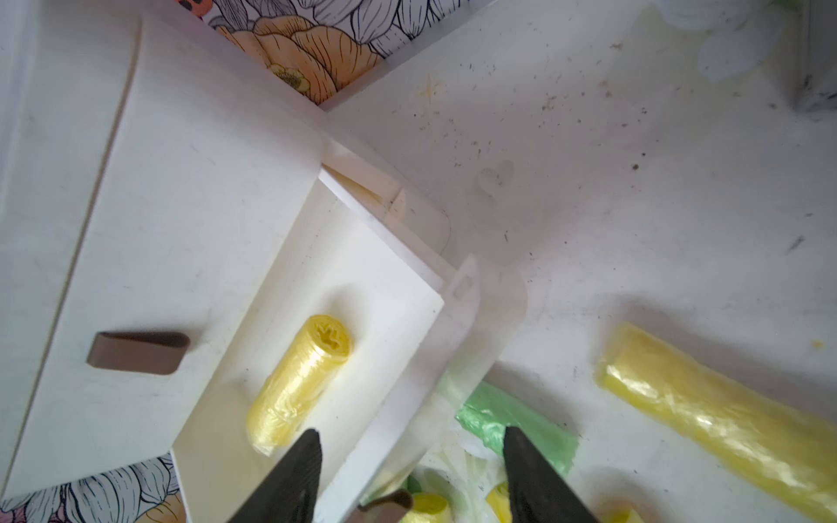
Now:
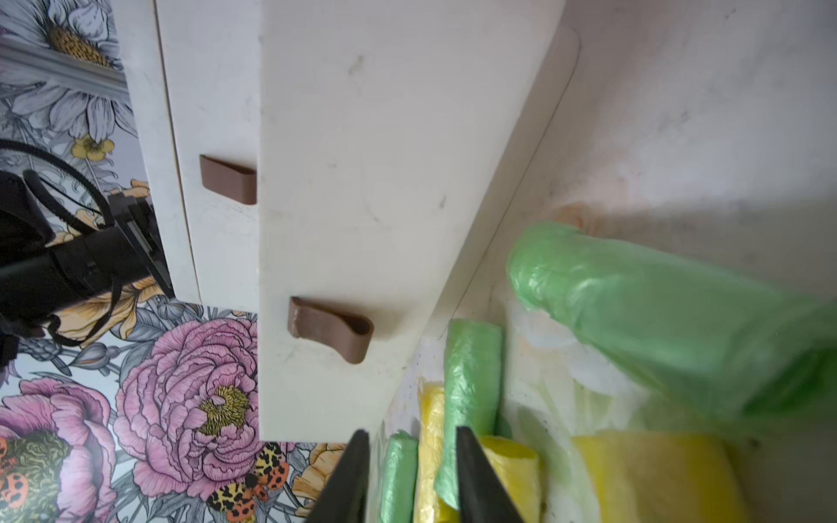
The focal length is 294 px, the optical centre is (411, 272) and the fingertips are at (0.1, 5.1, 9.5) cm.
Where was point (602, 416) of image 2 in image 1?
[483, 470]
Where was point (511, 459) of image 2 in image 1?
[434, 515]
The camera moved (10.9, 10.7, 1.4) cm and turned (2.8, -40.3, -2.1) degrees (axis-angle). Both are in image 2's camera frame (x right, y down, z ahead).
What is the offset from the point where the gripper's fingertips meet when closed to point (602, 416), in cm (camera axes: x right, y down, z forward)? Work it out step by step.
Same point in image 1: (483, 470)
Lens distortion: small
Without the rotation = (483, 470) rotated by (-2.8, 40.3, 2.1) degrees = (815, 643)
Shift in y = 643 - 416 = 227 px
Pixels from centre = 643 - 272 = 371 px
Depth = (focal length × move down - pixels from centre × move ahead) / shift = (294 × 10.7 - 371 × 1.4) / 227 = (3145.8 - 519.4) / 227 = 2626.4 / 227 = 11.6 cm
Right of the camera ≈ 7.6 cm
Down from the camera ≈ 5.3 cm
Offset = (right, down, depth) - fingertips = (7.6, 5.3, 11.6) - (0.1, 5.1, 9.5) = (7.5, 0.2, 2.1) cm
Would the fingertips close on that exact spot? no
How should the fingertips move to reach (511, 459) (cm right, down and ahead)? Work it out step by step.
Same point in image 1: (434, 515)
Lens distortion: small
Without the rotation = (434, 515) rotated by (-2.8, 40.3, 2.1) degrees = (696, 652)
Shift in y = 652 - 459 = 193 px
Pixels from centre = 652 - 272 = 380 px
Depth = (focal length × move down - pixels from centre × move ahead) / shift = (294 × 10.7 - 380 × 1.4) / 193 = (3145.8 - 532) / 193 = 2613.8 / 193 = 13.5 cm
Right of the camera ≈ 4.6 cm
Down from the camera ≈ 8.0 cm
Offset = (right, down, depth) - fingertips = (4.6, 8.0, 13.5) - (0.1, 5.1, 9.5) = (4.5, 2.9, 4.0) cm
Would the fingertips close on that exact spot? no
